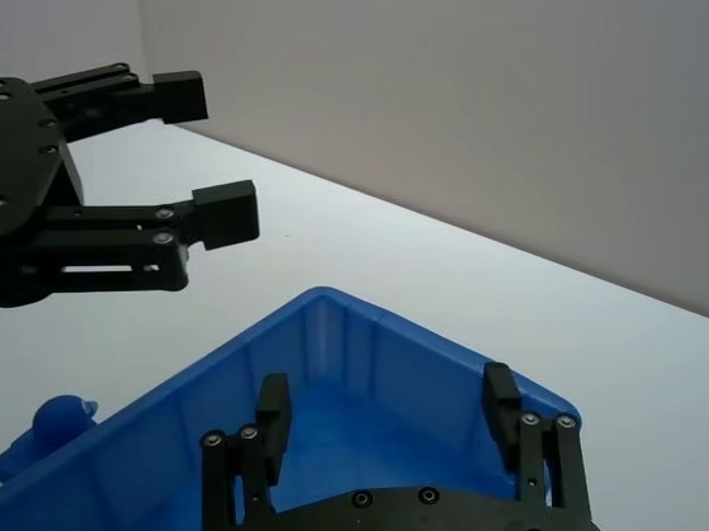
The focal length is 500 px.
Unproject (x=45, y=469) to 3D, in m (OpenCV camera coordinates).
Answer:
(-0.132, 0.087, 0.217)

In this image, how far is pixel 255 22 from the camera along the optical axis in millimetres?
603

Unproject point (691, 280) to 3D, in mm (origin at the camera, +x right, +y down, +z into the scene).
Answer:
(299, 14, 428)

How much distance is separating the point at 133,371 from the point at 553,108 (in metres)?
0.41

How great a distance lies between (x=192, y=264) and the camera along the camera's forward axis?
47.7 cm

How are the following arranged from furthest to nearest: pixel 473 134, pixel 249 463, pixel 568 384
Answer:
pixel 473 134 > pixel 568 384 > pixel 249 463

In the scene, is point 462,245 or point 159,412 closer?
point 159,412

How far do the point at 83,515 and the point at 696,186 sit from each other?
47.2 centimetres

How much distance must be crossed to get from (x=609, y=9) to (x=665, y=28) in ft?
0.14

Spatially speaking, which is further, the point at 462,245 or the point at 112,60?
the point at 112,60

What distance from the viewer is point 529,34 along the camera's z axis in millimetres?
422

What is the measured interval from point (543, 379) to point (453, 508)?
0.932 feet

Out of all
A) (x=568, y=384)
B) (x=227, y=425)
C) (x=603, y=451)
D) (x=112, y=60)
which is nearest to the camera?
(x=227, y=425)

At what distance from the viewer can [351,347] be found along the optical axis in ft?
1.07

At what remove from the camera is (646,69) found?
1.252 ft

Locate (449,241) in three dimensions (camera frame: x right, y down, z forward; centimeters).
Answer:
(10.0, -2.5, 52.0)

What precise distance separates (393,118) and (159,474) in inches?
16.43

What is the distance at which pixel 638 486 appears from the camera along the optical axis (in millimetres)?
292

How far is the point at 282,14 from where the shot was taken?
573mm

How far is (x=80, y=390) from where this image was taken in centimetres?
35.3

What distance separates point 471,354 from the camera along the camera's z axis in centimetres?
27.9

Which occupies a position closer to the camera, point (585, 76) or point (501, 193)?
point (585, 76)

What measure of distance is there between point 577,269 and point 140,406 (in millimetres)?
411
